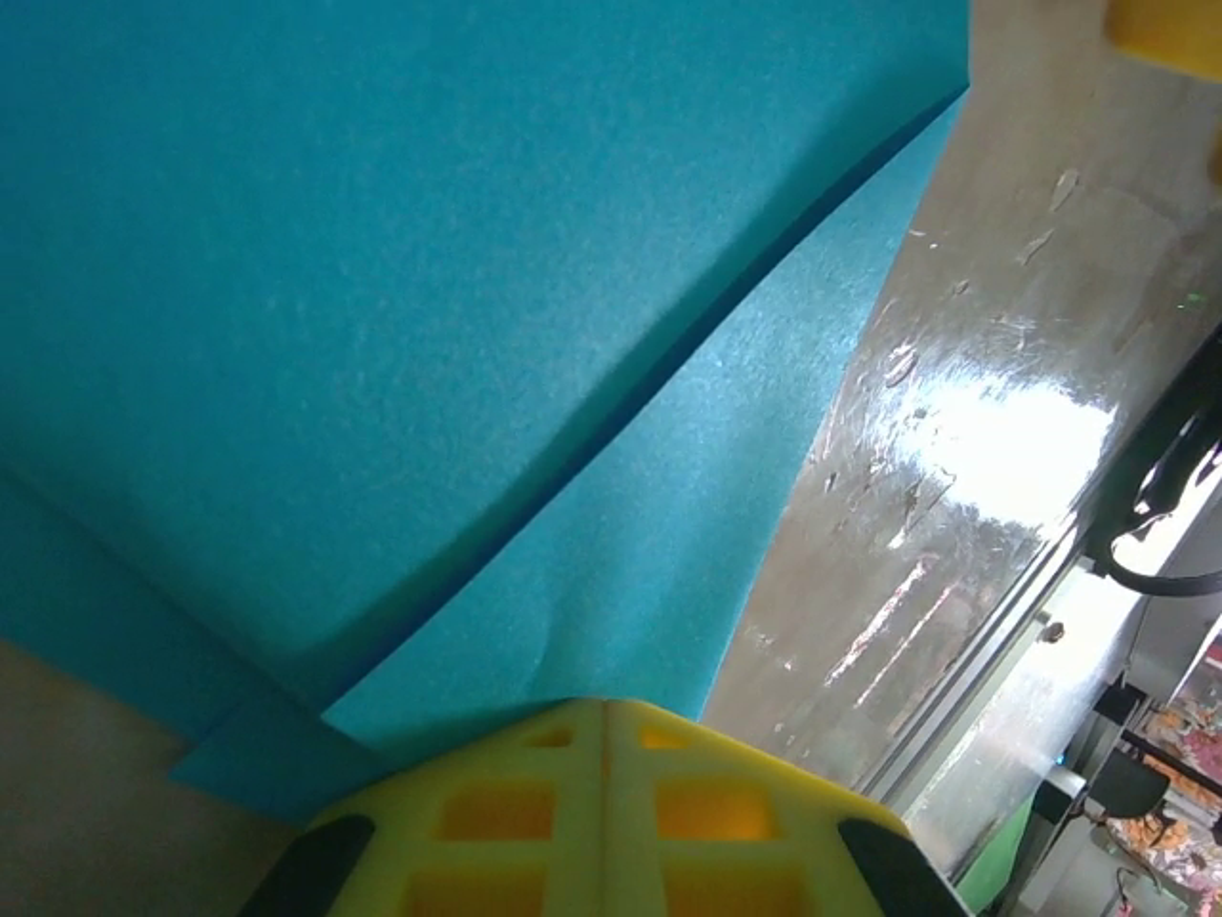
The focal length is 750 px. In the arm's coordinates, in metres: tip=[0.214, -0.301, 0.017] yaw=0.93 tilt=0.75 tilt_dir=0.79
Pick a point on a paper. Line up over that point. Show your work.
Paper: pixel (440, 325)
Spot straight below the gripper: (587, 723)
Error right in the picture ≈ -0.014 m
Error up in the picture ≈ 0.058 m
Picture right, in the arm's axes = (cos(yaw), sin(yaw)) = (cos(0.93), sin(0.93)) = (0.598, 0.802)
Picture up, in the arm's axes = (-sin(yaw), cos(yaw)) = (-0.802, 0.598)
Move = error right * picture right + error up * picture up = -0.014 * (0.598, 0.802) + 0.058 * (-0.802, 0.598) = (-0.055, 0.023) m
Goal = tip + move = (0.214, -0.301) + (-0.055, 0.023) = (0.159, -0.278) m
Length of the move = sqrt((-0.055)^2 + 0.023^2) = 0.060 m
Lined up before moving (within 0.02 m)? 0.060 >= 0.02, so no
